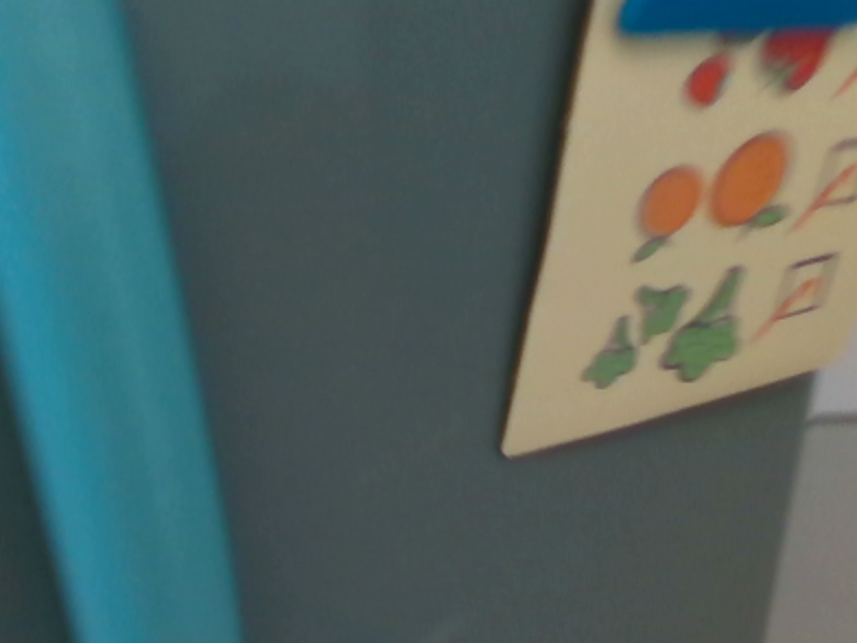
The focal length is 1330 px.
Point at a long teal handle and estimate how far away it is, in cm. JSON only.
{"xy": [14, 5], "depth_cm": 12.5}
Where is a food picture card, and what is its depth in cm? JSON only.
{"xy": [740, 173], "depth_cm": 20.3}
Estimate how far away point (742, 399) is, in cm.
23.9
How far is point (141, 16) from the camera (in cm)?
14.2
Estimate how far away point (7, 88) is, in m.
0.127
